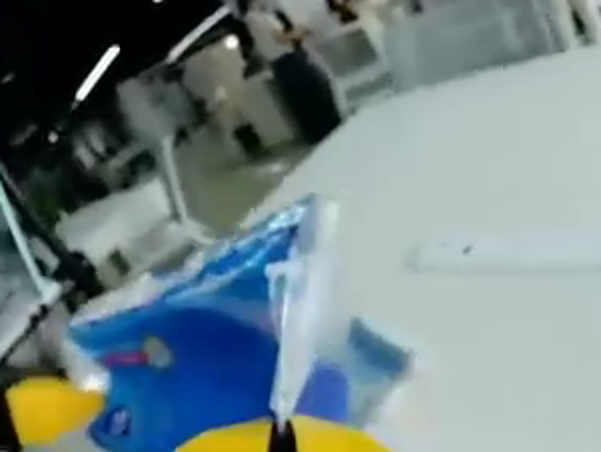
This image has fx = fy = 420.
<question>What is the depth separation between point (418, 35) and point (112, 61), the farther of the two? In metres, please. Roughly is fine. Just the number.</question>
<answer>3.3</answer>
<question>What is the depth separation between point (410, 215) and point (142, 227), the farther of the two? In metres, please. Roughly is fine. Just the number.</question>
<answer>1.5</answer>
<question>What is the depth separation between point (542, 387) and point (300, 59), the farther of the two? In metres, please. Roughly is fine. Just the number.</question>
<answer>3.1</answer>
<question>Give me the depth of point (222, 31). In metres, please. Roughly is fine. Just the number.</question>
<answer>4.1</answer>
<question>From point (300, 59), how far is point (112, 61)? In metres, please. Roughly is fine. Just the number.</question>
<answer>2.4</answer>
